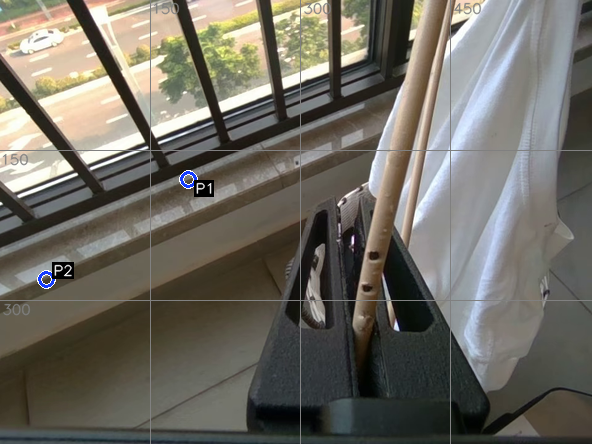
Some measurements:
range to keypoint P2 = 78 cm
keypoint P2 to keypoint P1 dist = 33 cm
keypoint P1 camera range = 87 cm
